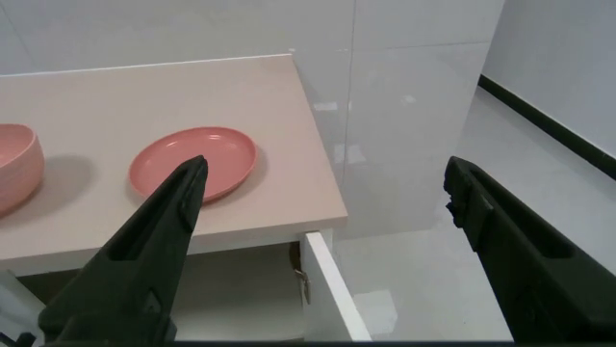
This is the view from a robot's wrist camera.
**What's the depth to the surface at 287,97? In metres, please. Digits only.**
0.605

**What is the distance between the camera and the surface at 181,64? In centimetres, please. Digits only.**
76.7

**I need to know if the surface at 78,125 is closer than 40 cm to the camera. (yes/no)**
no

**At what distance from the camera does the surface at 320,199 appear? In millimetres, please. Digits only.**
390

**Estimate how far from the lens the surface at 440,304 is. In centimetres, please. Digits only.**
104.5

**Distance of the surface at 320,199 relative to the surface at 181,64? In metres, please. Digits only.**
0.579

